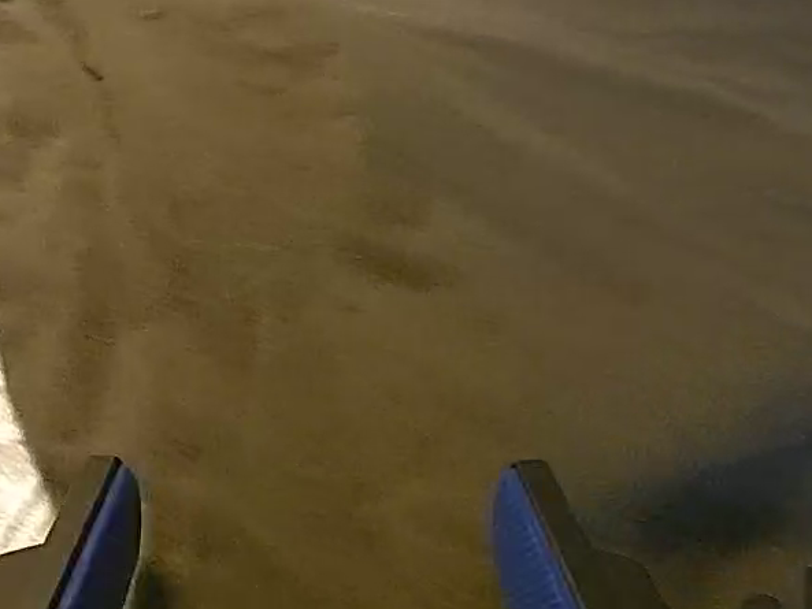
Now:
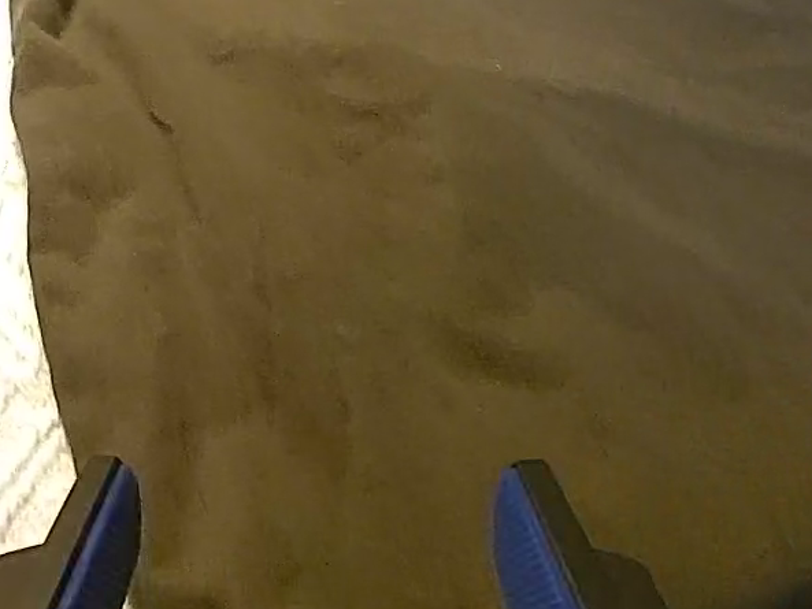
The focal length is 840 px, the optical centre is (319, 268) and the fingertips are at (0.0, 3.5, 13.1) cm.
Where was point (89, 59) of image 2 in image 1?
[31, 21]
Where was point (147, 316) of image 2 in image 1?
[72, 235]
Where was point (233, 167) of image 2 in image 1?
[156, 108]
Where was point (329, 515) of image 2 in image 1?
[234, 403]
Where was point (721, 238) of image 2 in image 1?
[619, 167]
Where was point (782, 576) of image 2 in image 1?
[682, 466]
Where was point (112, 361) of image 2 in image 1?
[39, 274]
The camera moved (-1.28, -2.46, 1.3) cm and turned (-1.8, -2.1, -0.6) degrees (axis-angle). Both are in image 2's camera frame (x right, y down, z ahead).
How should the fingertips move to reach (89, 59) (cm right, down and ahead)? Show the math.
Same point in image 1: (31, 21)
Lens distortion: too large to triangulate
Depth ≈ 21.8 cm
Right of the camera ≈ -6.3 cm
Down from the camera ≈ -5.7 cm
From the fingertips = (right, down, depth) − fingertips = (-6.3, -5.7, 21.8) − (0.0, 3.5, 13.1) = (-6.3, -9.2, 8.7) cm
Would closing now pinch that exact spot? no
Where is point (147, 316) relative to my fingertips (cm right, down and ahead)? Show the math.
Same point in image 1: (72, 235)
Lens distortion: small
Corrected for the turn = (72, 235) rotated by (1.8, 2.1, 0.6) degrees = (105, 207)
Parallax in y = 207 − 316 = -109 px
Pixels from centre = 207 − 268 = -61 px
Depth = (focal length × move down − pixels from centre × move ahead) ÷ parallax = (840 × (-2.46) − (-61) × 1.3) ÷ (-109) = (-2066.4 − (-79.3)) ÷ (-109) = -1987.1 ÷ (-109) = 18.2 cm
Right of the camera = (x − centre x) × depth ÷ focal length = (147 − 319) × 18.2 ÷ 840 = -3.7 cm
Down from the camera = (y − centre y) × depth ÷ focal length = (316 − 268) × 18.2 ÷ 840 = 1.0 cm
From the fingertips = (right, down, depth) − fingertips = (-3.7, 1.0, 18.2) − (0.0, 3.5, 13.1) = (-3.7, -2.5, 5.1) cm
Would closing now pinch that exact spot? no
